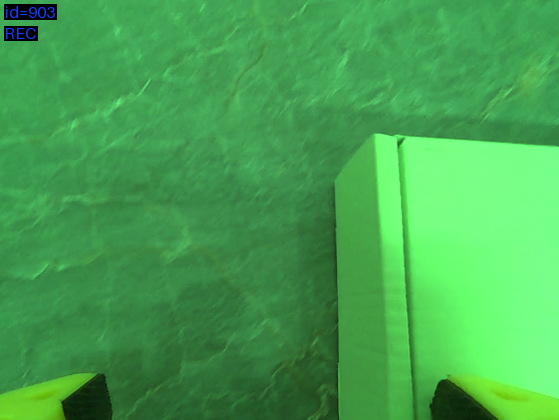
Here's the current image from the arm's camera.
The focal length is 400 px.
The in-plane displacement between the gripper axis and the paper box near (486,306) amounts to 2 inches right and 1 inch up.
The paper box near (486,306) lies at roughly 4 inches from the camera.
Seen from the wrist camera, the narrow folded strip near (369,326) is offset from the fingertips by 1 inch right.
